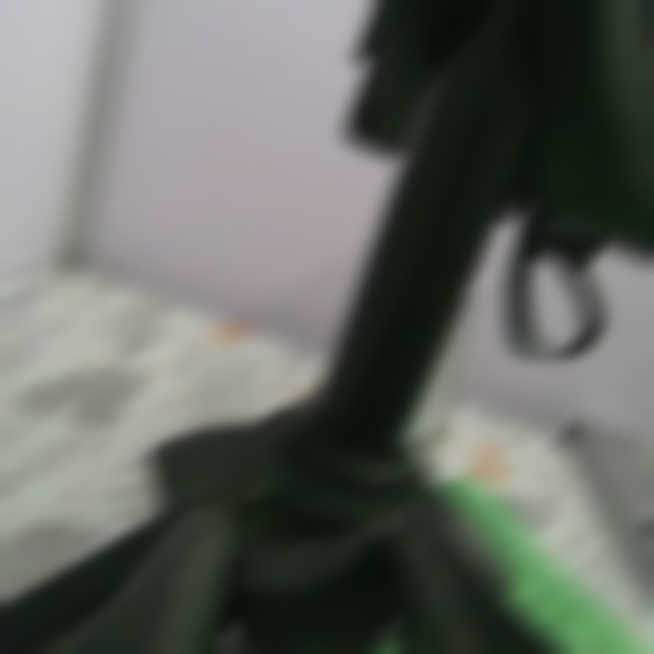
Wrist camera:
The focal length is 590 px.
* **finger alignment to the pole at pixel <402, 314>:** Right 2 cm, up 3 cm
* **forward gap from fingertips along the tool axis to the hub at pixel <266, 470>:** 1 cm
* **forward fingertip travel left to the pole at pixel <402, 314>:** 2 cm
